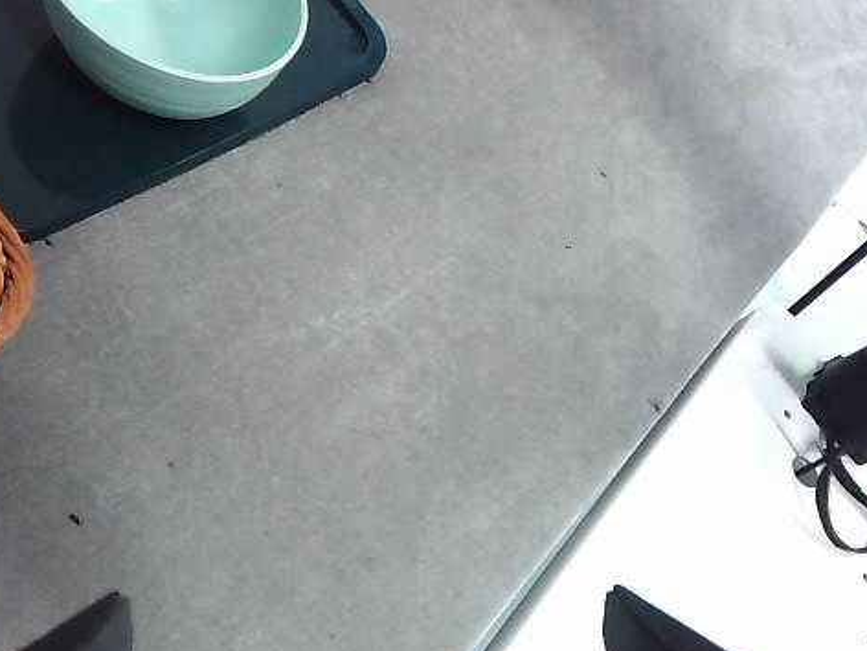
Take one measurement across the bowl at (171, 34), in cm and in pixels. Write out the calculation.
True size ≈ 10.4 cm
Opposite edges: (61, 44), (302, 44)
Size in pixels = 302 − 61 = 241 px
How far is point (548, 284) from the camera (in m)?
0.48
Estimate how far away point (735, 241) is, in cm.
56.8
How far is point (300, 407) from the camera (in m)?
0.38
